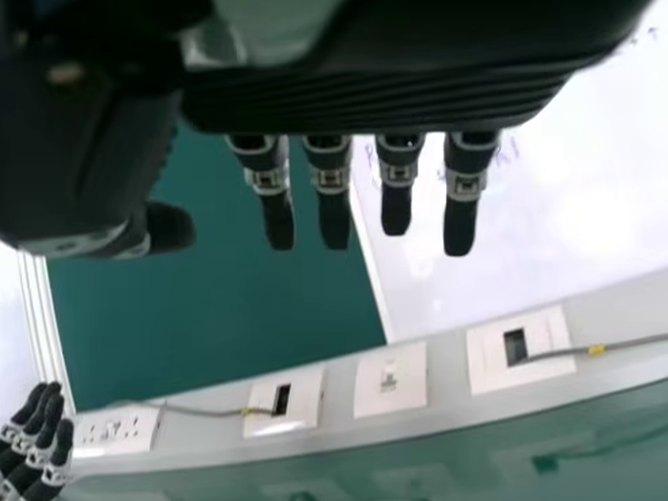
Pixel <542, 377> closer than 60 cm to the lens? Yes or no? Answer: Yes
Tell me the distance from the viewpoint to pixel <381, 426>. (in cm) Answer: 51.0 cm
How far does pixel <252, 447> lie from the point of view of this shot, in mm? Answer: 575 mm
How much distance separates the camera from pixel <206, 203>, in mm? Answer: 692 mm
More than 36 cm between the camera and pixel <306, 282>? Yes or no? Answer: Yes
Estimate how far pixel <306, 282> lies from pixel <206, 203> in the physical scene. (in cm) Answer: 18.4 cm
